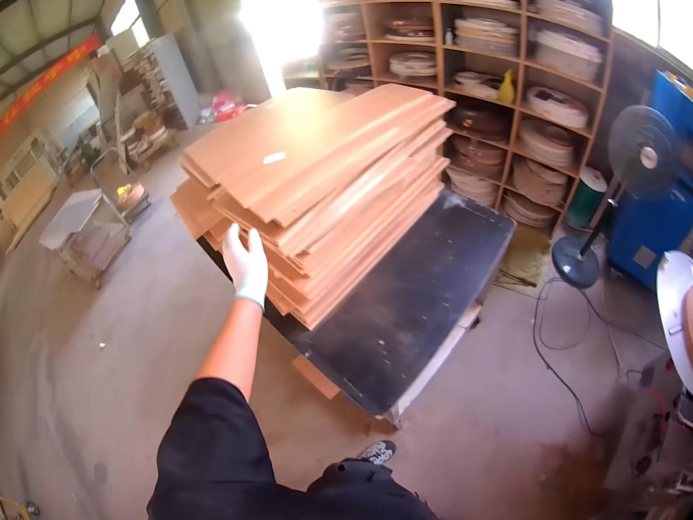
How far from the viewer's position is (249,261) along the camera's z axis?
51.9cm

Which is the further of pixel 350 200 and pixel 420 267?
pixel 420 267

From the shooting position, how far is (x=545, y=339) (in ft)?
4.687

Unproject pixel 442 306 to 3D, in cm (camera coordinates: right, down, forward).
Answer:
(30.2, 14.7, 86.5)

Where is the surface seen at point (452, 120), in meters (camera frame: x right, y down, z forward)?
(0.632, -0.812, 1.465)

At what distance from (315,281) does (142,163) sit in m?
3.848

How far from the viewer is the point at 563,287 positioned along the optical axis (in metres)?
1.523

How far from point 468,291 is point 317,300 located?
492 millimetres

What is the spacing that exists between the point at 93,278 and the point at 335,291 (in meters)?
2.449

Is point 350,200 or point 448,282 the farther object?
point 448,282

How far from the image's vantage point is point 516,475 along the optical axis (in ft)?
3.336

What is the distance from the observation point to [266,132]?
0.921 metres

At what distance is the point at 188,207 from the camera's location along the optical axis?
1.006 meters

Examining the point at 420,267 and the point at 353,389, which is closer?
the point at 353,389

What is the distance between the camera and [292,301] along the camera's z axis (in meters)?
0.816

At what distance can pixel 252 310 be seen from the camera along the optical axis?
1.538 ft

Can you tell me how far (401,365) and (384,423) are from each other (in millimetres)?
721

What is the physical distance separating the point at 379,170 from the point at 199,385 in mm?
693

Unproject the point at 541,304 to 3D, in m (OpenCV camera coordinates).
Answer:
(1.271, 0.295, 1.540)

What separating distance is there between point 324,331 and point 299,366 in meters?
0.562

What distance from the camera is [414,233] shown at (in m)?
1.056
